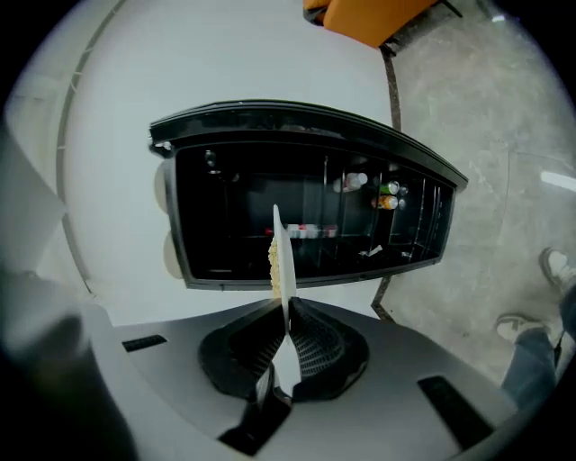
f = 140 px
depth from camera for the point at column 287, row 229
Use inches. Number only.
22.3

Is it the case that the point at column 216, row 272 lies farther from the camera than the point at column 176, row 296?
No

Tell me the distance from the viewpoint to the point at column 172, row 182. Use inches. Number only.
9.2

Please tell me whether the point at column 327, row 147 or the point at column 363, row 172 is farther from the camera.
point at column 363, row 172

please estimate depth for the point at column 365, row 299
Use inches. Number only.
32.4

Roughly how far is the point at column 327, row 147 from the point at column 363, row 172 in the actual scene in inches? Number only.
10.2

